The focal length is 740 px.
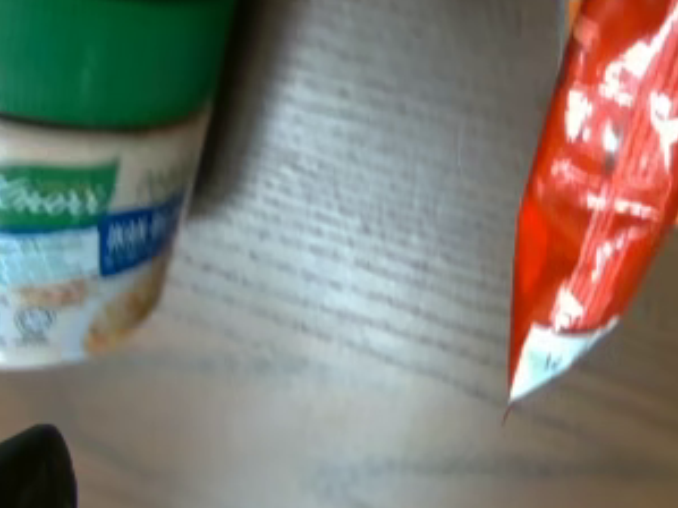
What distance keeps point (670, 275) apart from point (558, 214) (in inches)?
2.28

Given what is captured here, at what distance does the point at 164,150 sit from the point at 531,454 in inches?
5.74

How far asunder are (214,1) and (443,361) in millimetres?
120

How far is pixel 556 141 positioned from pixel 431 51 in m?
0.046

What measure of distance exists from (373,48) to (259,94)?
0.031m

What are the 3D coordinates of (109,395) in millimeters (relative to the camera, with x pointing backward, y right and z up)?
(-248, -72, -45)

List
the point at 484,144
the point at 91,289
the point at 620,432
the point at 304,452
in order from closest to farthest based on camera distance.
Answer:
the point at 91,289 < the point at 484,144 < the point at 620,432 < the point at 304,452

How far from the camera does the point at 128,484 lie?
0.877ft

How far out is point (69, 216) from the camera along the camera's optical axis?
0.141 meters

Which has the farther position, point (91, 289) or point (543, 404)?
point (543, 404)

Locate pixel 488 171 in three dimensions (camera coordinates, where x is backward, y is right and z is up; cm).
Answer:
(-18.0, 3.8, 2.1)

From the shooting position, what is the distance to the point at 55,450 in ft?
0.331

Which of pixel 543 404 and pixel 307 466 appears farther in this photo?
pixel 307 466

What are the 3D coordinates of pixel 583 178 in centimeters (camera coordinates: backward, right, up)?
(-13.7, 4.8, 1.5)

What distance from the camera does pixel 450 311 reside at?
0.667 feet

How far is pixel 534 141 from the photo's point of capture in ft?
0.569

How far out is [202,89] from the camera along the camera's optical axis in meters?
0.149

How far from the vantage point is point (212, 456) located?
0.252 metres

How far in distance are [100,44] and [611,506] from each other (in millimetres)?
198

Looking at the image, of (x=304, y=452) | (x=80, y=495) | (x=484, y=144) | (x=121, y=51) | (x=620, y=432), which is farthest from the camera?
(x=80, y=495)

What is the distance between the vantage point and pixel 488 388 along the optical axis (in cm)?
21.4

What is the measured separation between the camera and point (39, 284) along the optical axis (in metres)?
0.148

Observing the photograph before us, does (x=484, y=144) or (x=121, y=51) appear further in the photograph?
(x=484, y=144)
